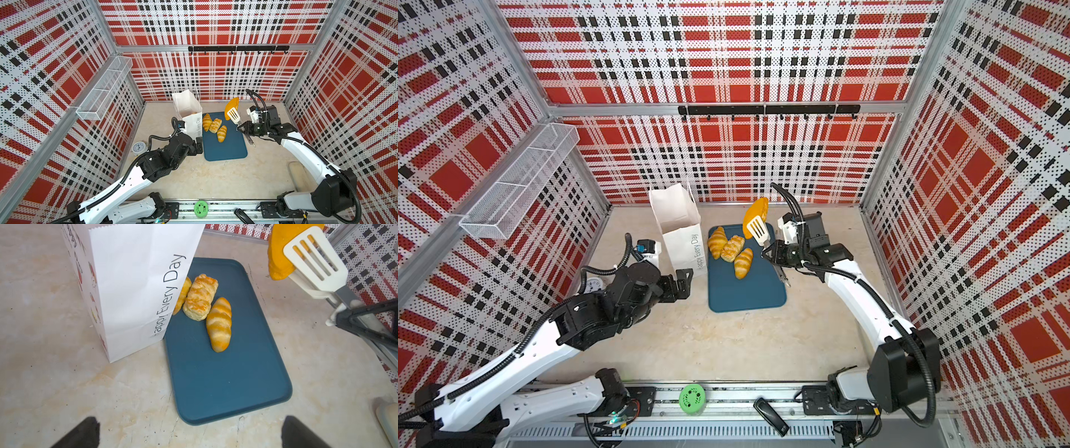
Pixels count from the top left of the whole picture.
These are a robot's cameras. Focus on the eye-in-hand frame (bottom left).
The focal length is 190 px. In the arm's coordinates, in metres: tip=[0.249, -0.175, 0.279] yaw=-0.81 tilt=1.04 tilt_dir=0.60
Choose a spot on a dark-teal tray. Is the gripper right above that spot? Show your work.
Dark-teal tray: pixel (223, 381)
Spot straight below the gripper: (145, 442)
Offset right in the image ≈ 0.146 m
Offset up in the image ≈ 0.100 m
Image right, in the arm's axes = (cos(yaw), sin(yaw)) = (cos(-0.81), sin(-0.81)) = (0.689, -0.724)
Image up, in the arm's axes = (-sin(yaw), cos(yaw)) = (0.724, 0.689)
Move = offset right × image right + offset up × image up = 0.146 × (0.689, -0.724) + 0.100 × (0.724, 0.689) = (0.173, -0.037) m
Target = tip + move = (0.249, -0.175) + (0.173, -0.037) = (0.422, -0.212) m
Length of the move = √(0.173² + (-0.037)²) = 0.177 m
Lined up (within 0.02 m)? 0.177 ≥ 0.02, so no
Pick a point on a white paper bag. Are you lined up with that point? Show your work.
White paper bag: pixel (138, 270)
Spot straight below the gripper: (145, 442)
Offset right in the image ≈ -0.039 m
Offset up in the image ≈ 0.137 m
Image right, in the arm's axes = (cos(yaw), sin(yaw)) = (cos(-0.81), sin(-0.81)) = (0.689, -0.724)
Image up, in the arm's axes = (-sin(yaw), cos(yaw)) = (0.724, 0.689)
Move = offset right × image right + offset up × image up = -0.039 × (0.689, -0.724) + 0.137 × (0.724, 0.689) = (0.072, 0.123) m
Target = tip + move = (0.249, -0.175) + (0.072, 0.123) = (0.321, -0.052) m
Length of the move = √(0.072² + 0.123²) = 0.143 m
Lined up (within 0.02 m)? 0.143 ≥ 0.02, so no
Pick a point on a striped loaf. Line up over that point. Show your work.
Striped loaf: pixel (219, 325)
Spot straight below the gripper: (145, 442)
Offset right in the image ≈ 0.132 m
Offset up in the image ≈ 0.201 m
Image right, in the arm's axes = (cos(yaw), sin(yaw)) = (cos(-0.81), sin(-0.81)) = (0.689, -0.724)
Image up, in the arm's axes = (-sin(yaw), cos(yaw)) = (0.724, 0.689)
Move = offset right × image right + offset up × image up = 0.132 × (0.689, -0.724) + 0.201 × (0.724, 0.689) = (0.236, 0.043) m
Target = tip + move = (0.249, -0.175) + (0.236, 0.043) = (0.485, -0.132) m
Length of the move = √(0.236² + 0.043²) = 0.240 m
Lined up before moving (within 0.02 m)? 0.240 ≥ 0.02, so no
